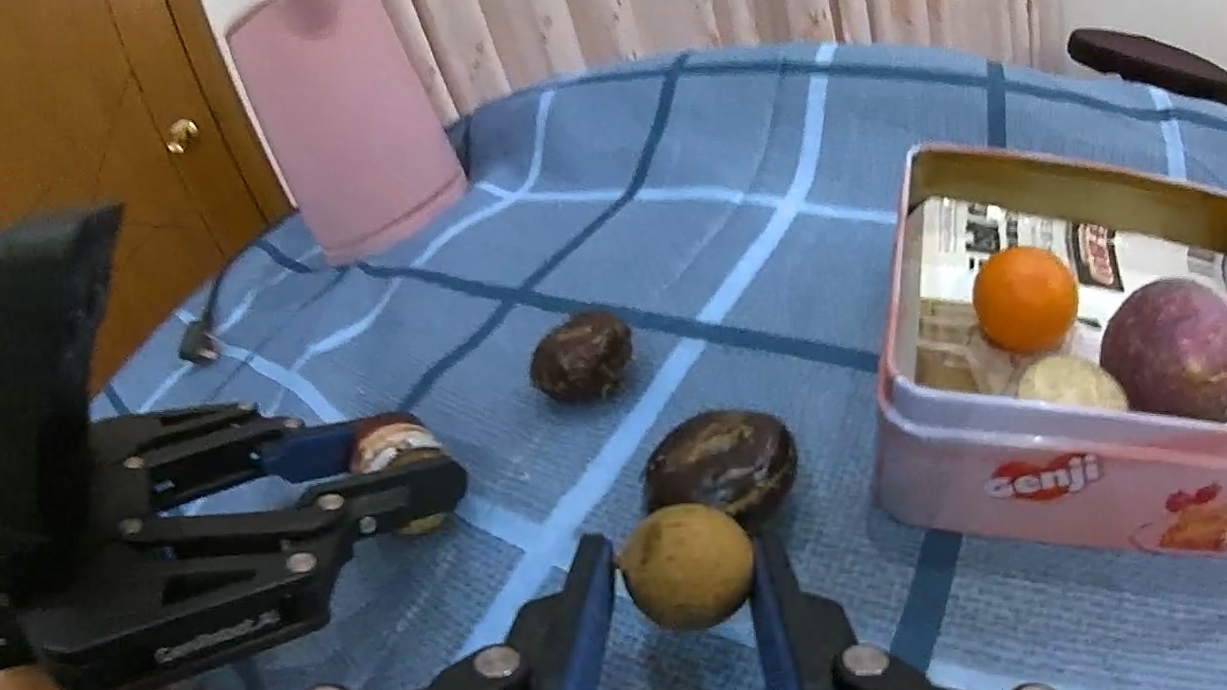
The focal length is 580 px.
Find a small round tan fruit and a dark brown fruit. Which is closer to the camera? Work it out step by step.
Small round tan fruit: pixel (684, 553), depth ≈ 10.7 cm
Dark brown fruit: pixel (721, 471), depth ≈ 14.2 cm
Comparison: 10.7 < 14.2
Answer: small round tan fruit
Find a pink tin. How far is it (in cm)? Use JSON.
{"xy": [1137, 487], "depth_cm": 10.4}
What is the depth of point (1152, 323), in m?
0.117
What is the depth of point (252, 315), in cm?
37.2
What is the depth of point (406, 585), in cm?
16.5
